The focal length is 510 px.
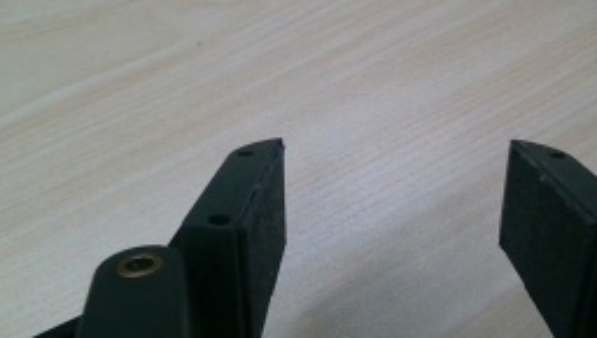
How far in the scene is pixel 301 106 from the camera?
15.7cm

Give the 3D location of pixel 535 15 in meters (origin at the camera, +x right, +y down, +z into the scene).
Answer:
(0.082, -0.054, 0.168)

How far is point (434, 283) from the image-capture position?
12.3 centimetres

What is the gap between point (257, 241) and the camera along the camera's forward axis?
0.281 feet

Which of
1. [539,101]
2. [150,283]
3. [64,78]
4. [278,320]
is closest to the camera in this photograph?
[150,283]

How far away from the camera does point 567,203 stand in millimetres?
77

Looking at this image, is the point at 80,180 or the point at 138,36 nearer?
the point at 80,180

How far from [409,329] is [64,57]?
14.1 centimetres

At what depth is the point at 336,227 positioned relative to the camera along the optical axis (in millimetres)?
134

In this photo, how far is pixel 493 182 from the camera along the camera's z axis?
135 millimetres

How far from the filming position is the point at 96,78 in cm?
17.2

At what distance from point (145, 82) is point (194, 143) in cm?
3.1

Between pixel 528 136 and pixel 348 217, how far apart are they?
59 mm

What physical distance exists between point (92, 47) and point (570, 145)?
15.6 cm

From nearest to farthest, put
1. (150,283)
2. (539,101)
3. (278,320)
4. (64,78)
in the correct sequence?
(150,283)
(278,320)
(539,101)
(64,78)

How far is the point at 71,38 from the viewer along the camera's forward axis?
0.183 meters

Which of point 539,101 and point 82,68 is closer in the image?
point 539,101

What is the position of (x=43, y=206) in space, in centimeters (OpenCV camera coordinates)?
(-6.9, 1.0, 14.8)

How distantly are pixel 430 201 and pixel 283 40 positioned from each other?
2.98 inches

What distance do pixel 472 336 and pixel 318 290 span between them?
3.9 cm

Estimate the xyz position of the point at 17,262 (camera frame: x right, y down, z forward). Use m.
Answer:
(-0.071, 0.024, 0.139)

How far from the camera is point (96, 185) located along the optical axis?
150 mm
